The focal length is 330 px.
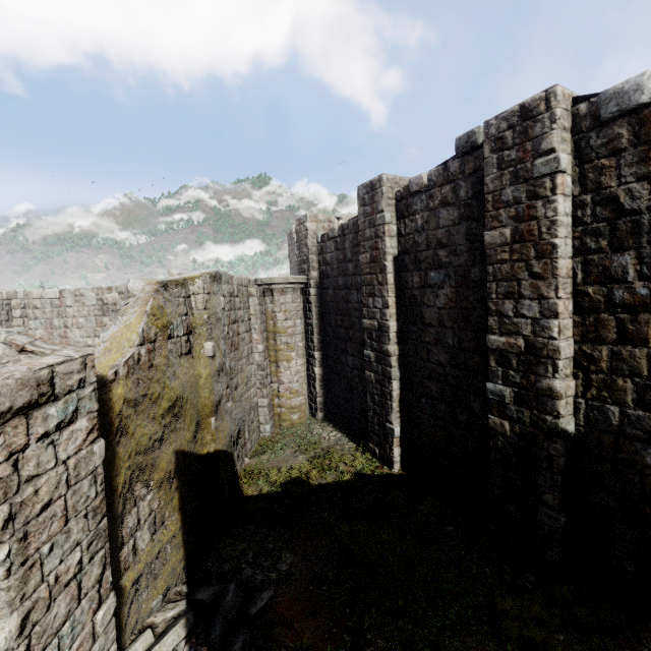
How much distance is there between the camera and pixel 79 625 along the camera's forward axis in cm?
384

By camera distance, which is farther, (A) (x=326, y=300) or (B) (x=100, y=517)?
(A) (x=326, y=300)

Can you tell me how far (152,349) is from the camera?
18.8 feet

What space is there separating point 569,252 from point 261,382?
10.3m

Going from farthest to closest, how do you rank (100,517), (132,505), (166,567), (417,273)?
(417,273) > (166,567) > (132,505) > (100,517)

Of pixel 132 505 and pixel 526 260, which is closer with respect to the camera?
pixel 132 505

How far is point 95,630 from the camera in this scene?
13.4ft

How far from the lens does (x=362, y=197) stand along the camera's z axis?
9656 millimetres

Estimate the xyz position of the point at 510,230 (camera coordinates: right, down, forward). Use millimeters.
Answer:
(3334, -1718, 5879)

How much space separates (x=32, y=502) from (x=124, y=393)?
1.88 m

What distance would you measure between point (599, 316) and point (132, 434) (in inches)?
299

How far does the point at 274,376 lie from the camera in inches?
531

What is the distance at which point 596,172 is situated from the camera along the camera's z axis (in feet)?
16.5

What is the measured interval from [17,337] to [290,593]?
610 cm

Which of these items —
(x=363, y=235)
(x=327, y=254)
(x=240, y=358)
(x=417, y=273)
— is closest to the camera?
(x=417, y=273)

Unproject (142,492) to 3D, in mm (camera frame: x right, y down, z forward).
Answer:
(-3059, 2803, 5453)

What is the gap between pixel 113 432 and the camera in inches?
185

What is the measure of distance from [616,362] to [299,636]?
665 cm

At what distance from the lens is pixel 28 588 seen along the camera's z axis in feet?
10.5

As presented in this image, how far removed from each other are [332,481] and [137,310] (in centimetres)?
699

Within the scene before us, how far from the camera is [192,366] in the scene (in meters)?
7.35

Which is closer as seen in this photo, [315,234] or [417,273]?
[417,273]

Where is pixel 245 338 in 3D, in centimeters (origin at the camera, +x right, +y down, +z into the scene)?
(-283, 45, 1152)
